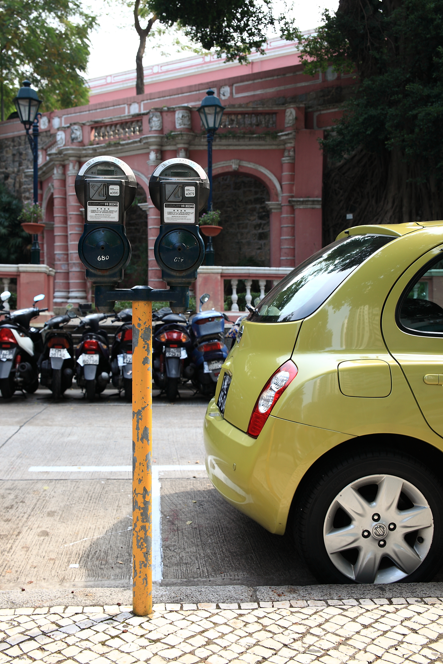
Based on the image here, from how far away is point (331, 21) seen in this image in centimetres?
1360

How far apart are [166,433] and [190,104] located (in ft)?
47.7

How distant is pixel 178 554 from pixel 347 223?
14612mm

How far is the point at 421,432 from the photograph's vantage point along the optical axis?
2471 millimetres

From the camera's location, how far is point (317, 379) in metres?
2.47

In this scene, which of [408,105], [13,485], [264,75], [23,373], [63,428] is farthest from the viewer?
[264,75]

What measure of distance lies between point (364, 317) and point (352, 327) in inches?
2.8

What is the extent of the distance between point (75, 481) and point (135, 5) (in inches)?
983

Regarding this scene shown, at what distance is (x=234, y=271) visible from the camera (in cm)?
1121

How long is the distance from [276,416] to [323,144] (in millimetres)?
13075

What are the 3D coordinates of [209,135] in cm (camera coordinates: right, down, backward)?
(-26, -438, -1268)

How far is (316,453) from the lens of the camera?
2.45 meters

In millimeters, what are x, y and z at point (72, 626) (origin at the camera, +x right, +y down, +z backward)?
(-568, 1123, -2166)

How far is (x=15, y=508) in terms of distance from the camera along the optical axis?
3639mm

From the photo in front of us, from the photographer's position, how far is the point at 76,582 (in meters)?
2.77

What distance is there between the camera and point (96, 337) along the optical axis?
23.9 ft

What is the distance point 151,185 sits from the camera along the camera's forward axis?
93.8 inches

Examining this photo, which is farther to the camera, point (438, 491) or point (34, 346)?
point (34, 346)

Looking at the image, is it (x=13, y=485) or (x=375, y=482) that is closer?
(x=375, y=482)

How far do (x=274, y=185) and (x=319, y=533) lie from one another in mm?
14482

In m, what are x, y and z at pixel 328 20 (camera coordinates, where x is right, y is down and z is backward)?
(2.60, -7.54, -13.76)

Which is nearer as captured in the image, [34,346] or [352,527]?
[352,527]

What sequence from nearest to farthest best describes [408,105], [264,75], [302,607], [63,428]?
[302,607] → [63,428] → [408,105] → [264,75]
